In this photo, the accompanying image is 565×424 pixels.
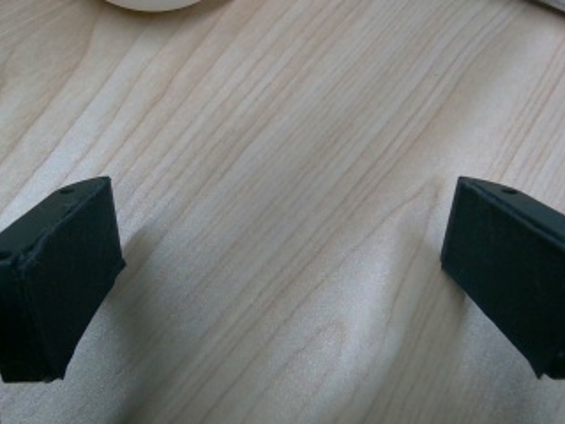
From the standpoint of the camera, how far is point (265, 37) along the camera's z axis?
128mm

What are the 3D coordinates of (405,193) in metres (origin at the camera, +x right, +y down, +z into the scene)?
(0.034, -0.005, 0.109)

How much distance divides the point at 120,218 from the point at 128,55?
5.8 cm

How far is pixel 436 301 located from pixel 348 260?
0.078 ft

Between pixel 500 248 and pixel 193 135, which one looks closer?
pixel 500 248

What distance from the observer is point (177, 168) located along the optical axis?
0.107 m

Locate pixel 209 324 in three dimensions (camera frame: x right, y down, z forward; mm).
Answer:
(-18, 27, 91)

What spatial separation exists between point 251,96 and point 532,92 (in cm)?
8.9

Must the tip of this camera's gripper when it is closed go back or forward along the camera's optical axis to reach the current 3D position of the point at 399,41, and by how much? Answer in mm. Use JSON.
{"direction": "forward", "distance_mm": 24}

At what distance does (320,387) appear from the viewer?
0.088 m

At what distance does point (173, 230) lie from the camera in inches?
3.93

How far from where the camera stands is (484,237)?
0.246 ft

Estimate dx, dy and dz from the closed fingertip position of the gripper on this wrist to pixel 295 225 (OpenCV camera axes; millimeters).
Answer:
(6, 8, -5)

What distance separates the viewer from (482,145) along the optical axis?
11.7 cm

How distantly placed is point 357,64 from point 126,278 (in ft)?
0.316

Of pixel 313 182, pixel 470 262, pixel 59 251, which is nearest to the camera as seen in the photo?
pixel 59 251

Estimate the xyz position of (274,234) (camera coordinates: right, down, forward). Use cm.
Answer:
(-0.2, 0.6, 10.1)

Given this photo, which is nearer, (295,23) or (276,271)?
(276,271)

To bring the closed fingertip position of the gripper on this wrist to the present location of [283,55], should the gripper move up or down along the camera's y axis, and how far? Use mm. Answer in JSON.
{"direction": "up", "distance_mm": 47}

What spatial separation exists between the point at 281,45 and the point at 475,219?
0.085 meters

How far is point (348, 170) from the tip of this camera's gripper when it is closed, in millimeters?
22

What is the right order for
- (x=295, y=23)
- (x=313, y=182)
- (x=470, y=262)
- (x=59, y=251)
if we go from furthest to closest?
(x=295, y=23) → (x=313, y=182) → (x=470, y=262) → (x=59, y=251)

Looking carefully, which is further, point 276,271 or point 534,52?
point 534,52

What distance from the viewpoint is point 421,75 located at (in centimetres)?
12.6

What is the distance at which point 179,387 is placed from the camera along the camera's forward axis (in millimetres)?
85

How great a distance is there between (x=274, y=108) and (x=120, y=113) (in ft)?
0.153

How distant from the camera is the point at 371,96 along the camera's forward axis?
121mm
